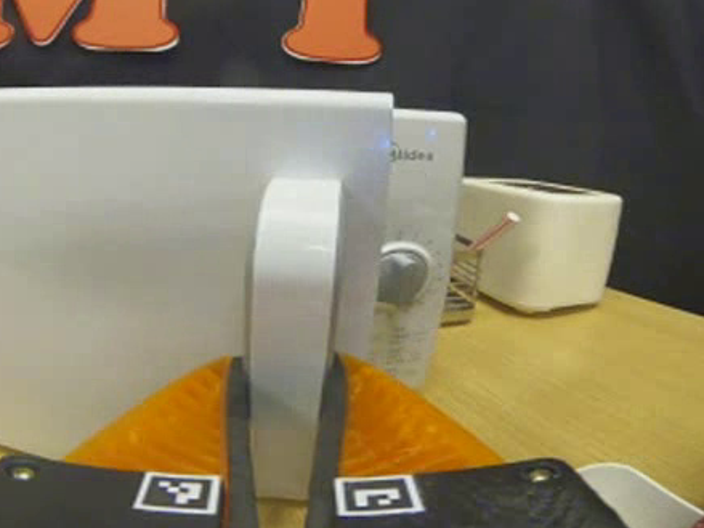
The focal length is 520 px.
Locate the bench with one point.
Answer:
[690,387]

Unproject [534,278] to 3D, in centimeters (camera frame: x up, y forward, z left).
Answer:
(-2.0, 45.7, -17.0)

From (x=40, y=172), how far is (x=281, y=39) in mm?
603

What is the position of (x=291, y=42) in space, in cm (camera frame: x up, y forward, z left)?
(34.4, 64.0, 7.8)

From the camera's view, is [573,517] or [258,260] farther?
[258,260]

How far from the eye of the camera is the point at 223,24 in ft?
2.084

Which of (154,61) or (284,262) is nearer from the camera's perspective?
(284,262)

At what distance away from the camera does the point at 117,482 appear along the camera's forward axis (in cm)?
7.8

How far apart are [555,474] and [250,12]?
730 millimetres

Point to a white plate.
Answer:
(639,499)

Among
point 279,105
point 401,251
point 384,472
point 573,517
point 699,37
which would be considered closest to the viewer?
point 573,517

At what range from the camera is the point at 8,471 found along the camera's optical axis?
73 mm

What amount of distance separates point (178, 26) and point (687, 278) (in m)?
0.848

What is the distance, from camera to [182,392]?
126mm

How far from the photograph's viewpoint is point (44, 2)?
55.7cm

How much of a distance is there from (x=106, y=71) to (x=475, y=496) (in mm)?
756

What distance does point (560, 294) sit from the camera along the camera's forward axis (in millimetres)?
469

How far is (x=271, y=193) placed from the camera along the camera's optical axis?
12.7 centimetres

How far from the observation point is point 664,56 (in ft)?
1.934
